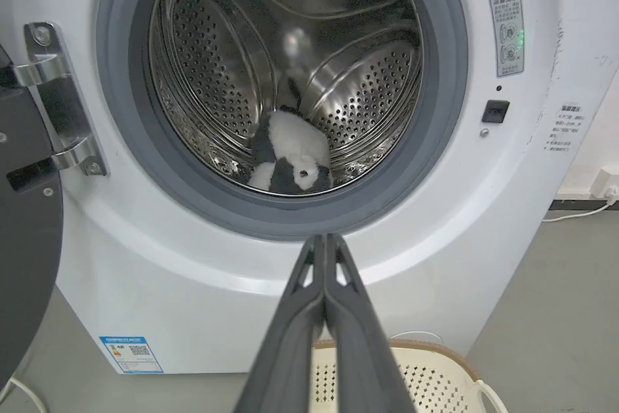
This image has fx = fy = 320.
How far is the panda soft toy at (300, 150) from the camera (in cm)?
58.6
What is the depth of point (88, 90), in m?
0.286
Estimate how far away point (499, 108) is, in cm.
31.3
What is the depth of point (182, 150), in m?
0.393
